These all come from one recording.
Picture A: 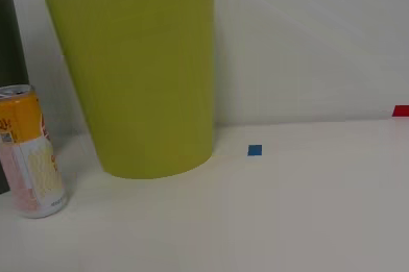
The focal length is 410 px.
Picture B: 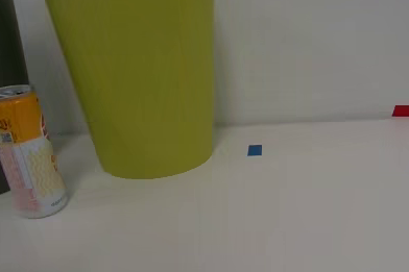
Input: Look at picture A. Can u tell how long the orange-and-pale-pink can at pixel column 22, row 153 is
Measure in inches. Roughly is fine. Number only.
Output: 6
